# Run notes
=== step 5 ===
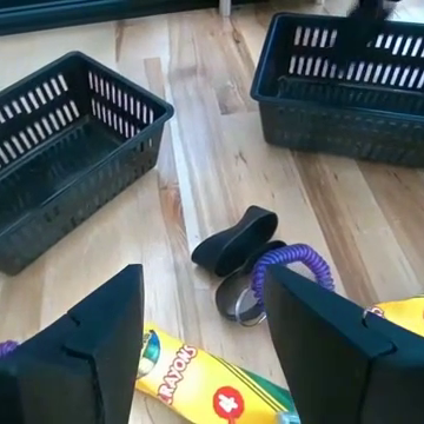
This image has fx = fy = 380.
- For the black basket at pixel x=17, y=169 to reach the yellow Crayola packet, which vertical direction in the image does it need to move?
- down
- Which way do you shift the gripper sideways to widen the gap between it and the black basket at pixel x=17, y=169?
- right
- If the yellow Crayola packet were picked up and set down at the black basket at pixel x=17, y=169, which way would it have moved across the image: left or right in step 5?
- left
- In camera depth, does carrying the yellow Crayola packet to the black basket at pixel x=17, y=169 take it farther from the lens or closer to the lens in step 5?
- farther
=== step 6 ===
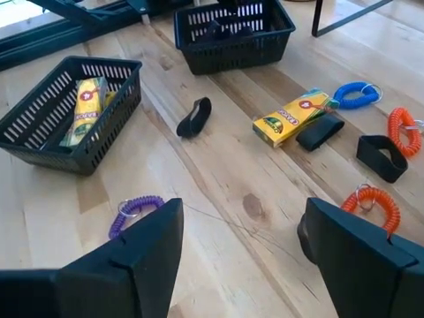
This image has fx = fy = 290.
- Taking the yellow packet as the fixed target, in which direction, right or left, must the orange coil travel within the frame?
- left
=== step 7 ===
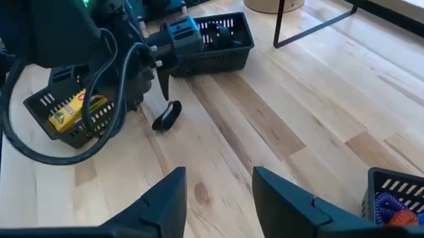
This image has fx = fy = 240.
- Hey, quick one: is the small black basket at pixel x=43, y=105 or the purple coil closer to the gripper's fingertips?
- the purple coil
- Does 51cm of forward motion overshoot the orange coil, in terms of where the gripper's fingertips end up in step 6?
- yes
